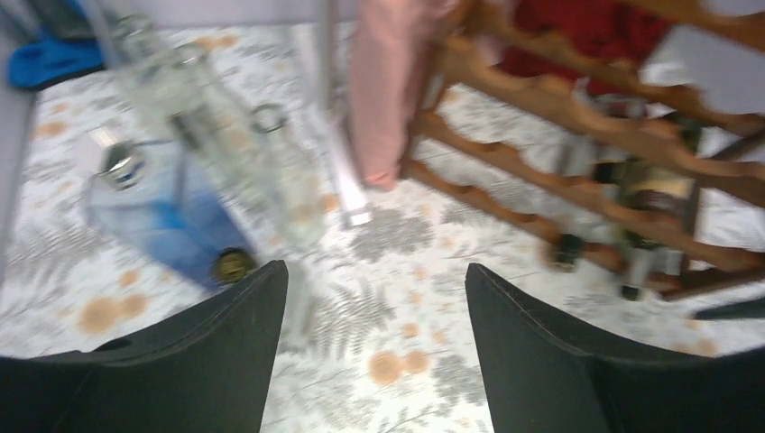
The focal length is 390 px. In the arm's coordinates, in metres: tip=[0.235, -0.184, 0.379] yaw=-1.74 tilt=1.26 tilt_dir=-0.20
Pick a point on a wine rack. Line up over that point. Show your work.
Wine rack: pixel (644, 137)
Spot straight below the gripper: (354, 345)
Gap right in the image ≈ 0.244 m
Gap up in the image ≈ 0.160 m
Image right, in the arm's axes = (cos(yaw), sin(yaw)) = (cos(-1.74), sin(-1.74)) = (-0.168, -0.986)
Image up, in the arm's axes = (-sin(yaw), cos(yaw)) = (0.986, -0.168)
Move = gap right × image right + gap up × image up = 0.244 × (-0.168, -0.986) + 0.160 × (0.986, -0.168) = (0.117, -0.267) m
New position = tip + move = (0.235, -0.184) + (0.117, -0.267) = (0.352, -0.451) m
Distance to move = √(0.117² + (-0.267)²) = 0.292 m
Lined up already (within 0.02 m)? 0.292 ≥ 0.02, so no
